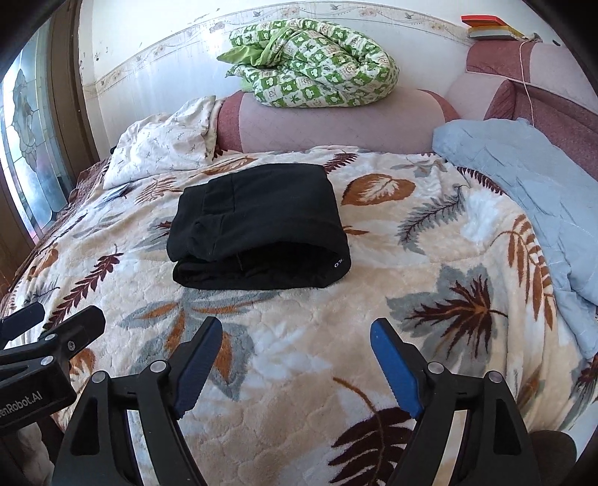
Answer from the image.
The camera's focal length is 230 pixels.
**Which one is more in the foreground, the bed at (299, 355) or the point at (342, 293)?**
The bed at (299, 355).

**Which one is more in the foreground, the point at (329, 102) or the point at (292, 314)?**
The point at (292, 314).

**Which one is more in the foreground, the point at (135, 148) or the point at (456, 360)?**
The point at (456, 360).

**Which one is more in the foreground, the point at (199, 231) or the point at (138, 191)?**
The point at (199, 231).

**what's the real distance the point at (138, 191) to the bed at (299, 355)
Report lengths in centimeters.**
About 56.9 cm.

